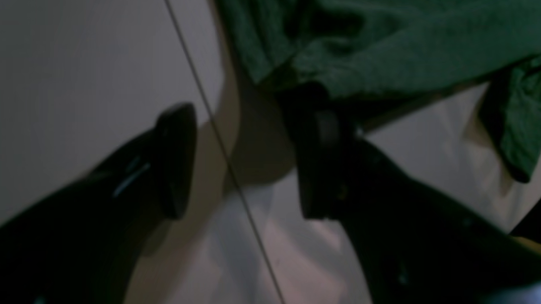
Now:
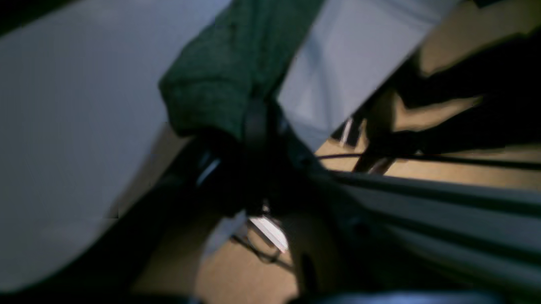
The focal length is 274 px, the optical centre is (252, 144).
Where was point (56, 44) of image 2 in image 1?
[413, 124]
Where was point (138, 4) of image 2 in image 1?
[459, 106]
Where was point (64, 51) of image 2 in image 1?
[415, 131]
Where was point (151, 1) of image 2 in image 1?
[466, 105]
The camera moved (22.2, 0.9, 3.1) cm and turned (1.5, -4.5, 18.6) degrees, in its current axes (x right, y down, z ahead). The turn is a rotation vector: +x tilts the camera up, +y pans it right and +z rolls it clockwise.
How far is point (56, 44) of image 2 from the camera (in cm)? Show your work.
Match in image 1: (413, 124)
Lens distortion: small
With the camera's turn undone = (413, 124) rotated by (-1.5, 4.5, -18.6) degrees = (428, 74)
Shift in x = 428 - 56 = 372 px
Pixels from centre = 428 - 252 = 176 px
Depth = (focal length * move right - pixels from centre * move ahead) / shift = (274 * 22.2 - 176 * 3.1) / 372 = (6082.8 - 545.6) / 372 = 5537.2 / 372 = 14.9 cm
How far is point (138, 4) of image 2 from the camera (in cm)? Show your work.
Match in image 1: (459, 106)
Lens distortion: small
With the camera's turn undone = (459, 106) rotated by (-1.5, 4.5, -18.6) degrees = (469, 40)
Shift in x = 469 - 138 = 331 px
Pixels from centre = 469 - 252 = 217 px
Depth = (focal length * move right - pixels from centre * move ahead) / shift = (274 * 22.2 - 217 * 3.1) / 331 = (6082.8 - 672.7) / 331 = 5410.1 / 331 = 16.3 cm
